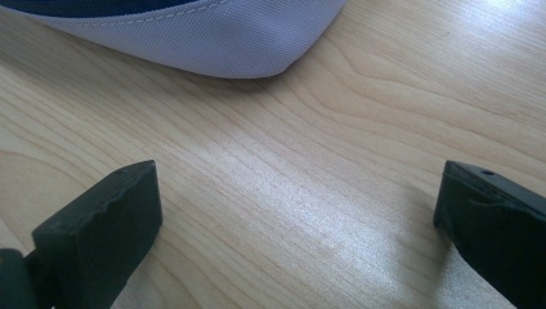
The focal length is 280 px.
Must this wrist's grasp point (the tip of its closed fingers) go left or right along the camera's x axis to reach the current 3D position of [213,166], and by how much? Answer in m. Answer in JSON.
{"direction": "left", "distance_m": 0.031}

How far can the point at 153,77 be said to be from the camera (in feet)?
0.410

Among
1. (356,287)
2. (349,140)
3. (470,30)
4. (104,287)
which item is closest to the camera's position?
(104,287)

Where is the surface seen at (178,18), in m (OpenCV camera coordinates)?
(-0.030, -0.043, 0.089)

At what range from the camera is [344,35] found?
0.136 metres

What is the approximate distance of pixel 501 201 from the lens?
63 millimetres

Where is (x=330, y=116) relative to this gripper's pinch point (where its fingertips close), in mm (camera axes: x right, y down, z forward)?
(15, -22, 2)

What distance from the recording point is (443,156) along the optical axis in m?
0.106

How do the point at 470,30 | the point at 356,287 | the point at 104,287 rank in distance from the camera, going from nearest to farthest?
the point at 104,287 → the point at 356,287 → the point at 470,30

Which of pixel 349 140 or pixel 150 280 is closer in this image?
pixel 150 280

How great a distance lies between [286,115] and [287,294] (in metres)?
0.066

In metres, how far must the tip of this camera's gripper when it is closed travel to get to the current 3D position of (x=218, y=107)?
0.041

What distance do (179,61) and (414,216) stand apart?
0.097 metres

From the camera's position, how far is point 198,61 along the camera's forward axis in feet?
0.336

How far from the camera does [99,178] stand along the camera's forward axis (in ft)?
0.338

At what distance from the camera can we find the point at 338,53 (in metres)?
0.131

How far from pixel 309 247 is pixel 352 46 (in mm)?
95

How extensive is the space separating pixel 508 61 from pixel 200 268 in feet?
0.520

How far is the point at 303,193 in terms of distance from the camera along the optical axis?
0.100 m

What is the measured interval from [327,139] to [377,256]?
1.79 inches

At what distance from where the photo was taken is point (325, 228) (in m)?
0.095

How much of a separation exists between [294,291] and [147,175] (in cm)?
5.6

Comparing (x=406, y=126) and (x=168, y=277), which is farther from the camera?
(x=406, y=126)

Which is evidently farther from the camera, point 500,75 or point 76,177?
point 500,75

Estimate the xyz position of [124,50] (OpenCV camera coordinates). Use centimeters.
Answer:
(-5.3, -3.7, 10.0)

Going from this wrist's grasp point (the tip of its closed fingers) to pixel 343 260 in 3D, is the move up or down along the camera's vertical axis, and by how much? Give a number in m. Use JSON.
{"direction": "down", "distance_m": 0.028}

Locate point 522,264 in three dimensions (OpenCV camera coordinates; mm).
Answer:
(54, 24, 60)
